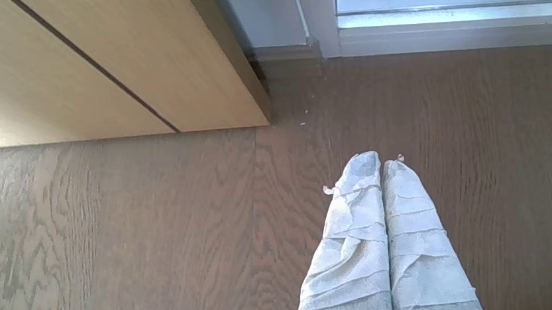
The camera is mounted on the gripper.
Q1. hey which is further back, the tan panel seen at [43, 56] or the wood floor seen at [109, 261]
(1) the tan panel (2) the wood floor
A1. 2

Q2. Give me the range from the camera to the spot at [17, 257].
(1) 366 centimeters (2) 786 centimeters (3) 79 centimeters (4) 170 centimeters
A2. 3

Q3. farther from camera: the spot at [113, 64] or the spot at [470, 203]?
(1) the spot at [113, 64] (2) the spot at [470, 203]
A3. 2

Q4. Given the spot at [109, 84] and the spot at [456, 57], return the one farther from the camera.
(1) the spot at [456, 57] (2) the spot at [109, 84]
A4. 1

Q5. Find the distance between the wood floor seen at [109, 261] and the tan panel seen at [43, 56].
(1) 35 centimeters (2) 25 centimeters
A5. 1

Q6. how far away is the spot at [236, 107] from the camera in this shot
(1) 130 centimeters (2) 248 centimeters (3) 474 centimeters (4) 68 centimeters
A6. 4

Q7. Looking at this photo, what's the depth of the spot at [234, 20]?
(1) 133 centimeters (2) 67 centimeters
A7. 2

